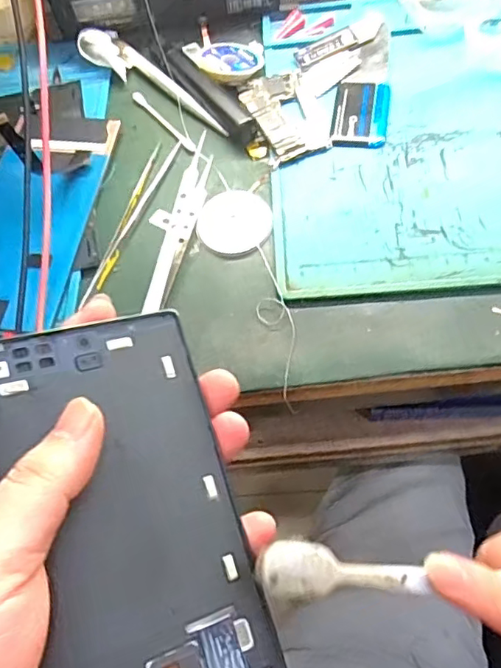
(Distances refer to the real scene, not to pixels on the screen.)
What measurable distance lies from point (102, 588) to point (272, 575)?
5.5 centimetres

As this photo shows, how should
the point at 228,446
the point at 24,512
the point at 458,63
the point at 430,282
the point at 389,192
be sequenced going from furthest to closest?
the point at 458,63, the point at 389,192, the point at 430,282, the point at 228,446, the point at 24,512

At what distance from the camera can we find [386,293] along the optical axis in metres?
0.303

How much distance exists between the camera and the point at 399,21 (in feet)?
1.281

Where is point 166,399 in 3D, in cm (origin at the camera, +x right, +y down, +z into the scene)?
(-3.1, 2.5, 21.0)

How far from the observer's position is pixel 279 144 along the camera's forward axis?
0.347 metres

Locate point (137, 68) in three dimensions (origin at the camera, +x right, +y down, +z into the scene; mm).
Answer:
(-81, -190, 403)

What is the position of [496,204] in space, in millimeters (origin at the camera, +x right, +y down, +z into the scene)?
(140, -74, 319)

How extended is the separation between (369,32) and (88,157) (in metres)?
0.211

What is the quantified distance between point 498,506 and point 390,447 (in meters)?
0.565

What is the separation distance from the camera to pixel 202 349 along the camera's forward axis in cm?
29.9

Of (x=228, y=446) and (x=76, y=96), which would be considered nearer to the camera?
(x=228, y=446)

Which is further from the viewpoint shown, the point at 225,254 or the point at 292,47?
the point at 292,47

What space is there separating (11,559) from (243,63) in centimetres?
34.0

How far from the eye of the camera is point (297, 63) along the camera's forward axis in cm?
38.5

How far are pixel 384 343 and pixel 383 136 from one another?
14.4 cm

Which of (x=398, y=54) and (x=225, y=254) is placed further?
(x=398, y=54)

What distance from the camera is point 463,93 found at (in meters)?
0.358

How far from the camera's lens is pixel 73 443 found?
17.6 cm

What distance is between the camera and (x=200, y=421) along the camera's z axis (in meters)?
0.211

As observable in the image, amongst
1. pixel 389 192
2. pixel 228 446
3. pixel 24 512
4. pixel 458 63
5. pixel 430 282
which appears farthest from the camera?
pixel 458 63

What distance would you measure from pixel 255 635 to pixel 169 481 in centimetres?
6.0

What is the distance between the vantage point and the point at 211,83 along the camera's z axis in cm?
37.4
